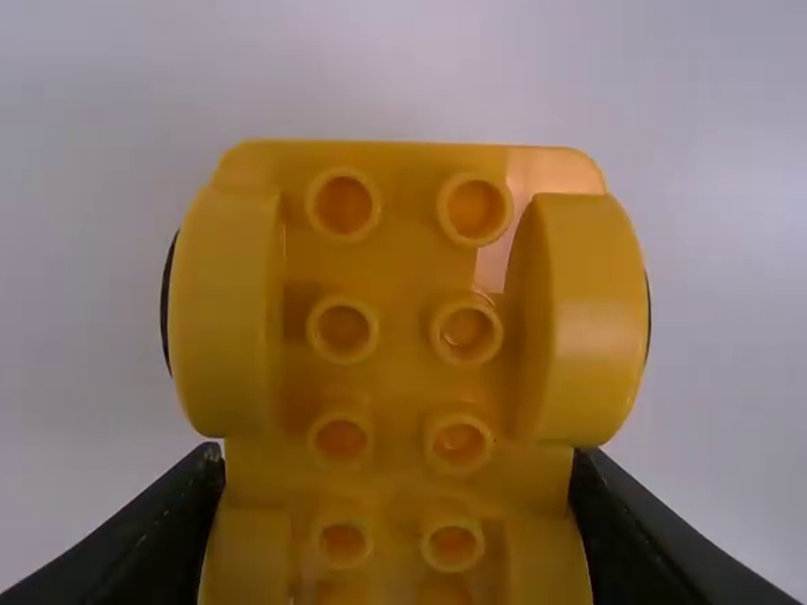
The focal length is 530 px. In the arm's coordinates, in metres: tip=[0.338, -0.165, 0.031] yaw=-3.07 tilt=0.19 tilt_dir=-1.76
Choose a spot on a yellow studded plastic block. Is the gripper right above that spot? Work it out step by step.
Yellow studded plastic block: at (402, 390)
Where the gripper would land: (385, 476)
Error right in the image ≈ 0.002 m
Error up in the image ≈ 0.024 m
Image right, in the arm's axes = (cos(yaw), sin(yaw)) = (cos(-3.07), sin(-3.07)) = (-0.997, -0.072)
Image up, in the arm's axes = (-sin(yaw), cos(yaw)) = (0.072, -0.997)
Move = error right * image right + error up * image up = 0.002 * (-0.997, -0.072) + 0.024 * (0.072, -0.997) = (0.000, -0.024) m
Target = tip + move = (0.338, -0.165) + (0.000, -0.024) = (0.338, -0.189) m
Length of the move = sqrt(0.000^2 + (-0.024)^2) = 0.024 m
Lined up (within 0.02 m)? 0.024 >= 0.02, so no
